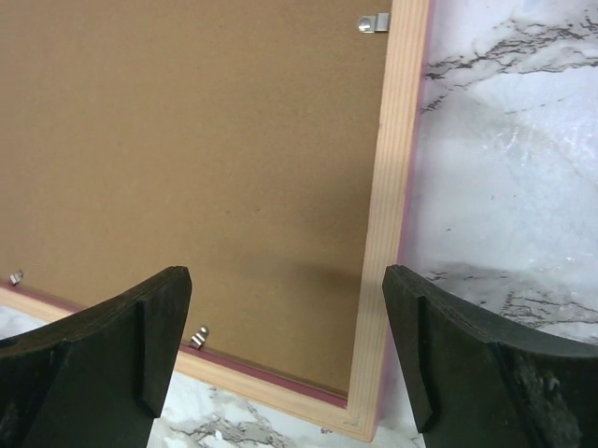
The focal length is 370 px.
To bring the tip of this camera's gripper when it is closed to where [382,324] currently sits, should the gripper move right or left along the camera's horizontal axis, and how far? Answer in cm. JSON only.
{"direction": "right", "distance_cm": 4.5}

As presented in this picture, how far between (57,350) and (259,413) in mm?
192

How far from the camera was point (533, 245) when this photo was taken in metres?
0.162

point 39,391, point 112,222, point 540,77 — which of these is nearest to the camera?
point 39,391

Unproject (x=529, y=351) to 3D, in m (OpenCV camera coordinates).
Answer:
(0.039, 0.021, 0.062)

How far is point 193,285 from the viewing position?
0.229 meters

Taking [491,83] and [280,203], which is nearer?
[491,83]

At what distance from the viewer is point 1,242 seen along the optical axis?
12.20 inches

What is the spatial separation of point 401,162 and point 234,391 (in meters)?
0.160

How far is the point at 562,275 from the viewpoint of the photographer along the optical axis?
15.8 cm

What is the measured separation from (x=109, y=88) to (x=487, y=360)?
0.260m

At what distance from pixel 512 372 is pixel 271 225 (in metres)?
0.152

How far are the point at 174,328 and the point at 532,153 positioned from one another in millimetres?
163

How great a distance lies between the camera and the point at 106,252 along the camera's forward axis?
10.14 inches

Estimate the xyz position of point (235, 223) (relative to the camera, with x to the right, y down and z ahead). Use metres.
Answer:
(-0.038, -0.001, 0.211)

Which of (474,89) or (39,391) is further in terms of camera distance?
(474,89)

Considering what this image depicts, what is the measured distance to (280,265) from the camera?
20.2cm

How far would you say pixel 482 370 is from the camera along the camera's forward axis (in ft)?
0.233

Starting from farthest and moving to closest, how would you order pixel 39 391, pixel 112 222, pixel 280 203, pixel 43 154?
pixel 43 154
pixel 112 222
pixel 280 203
pixel 39 391

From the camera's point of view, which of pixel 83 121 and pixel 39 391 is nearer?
pixel 39 391

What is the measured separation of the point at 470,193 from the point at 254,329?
0.138 meters

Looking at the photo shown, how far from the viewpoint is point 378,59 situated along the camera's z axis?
0.168 m

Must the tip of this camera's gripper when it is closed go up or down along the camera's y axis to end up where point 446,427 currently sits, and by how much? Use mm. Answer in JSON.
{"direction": "down", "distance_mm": 30}

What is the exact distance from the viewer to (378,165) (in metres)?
0.165

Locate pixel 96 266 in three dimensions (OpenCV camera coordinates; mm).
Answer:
(-149, 29, 264)

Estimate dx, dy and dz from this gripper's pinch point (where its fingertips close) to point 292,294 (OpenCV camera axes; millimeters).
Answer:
(1, 18, 52)

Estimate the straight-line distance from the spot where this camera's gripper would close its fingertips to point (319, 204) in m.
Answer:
0.052
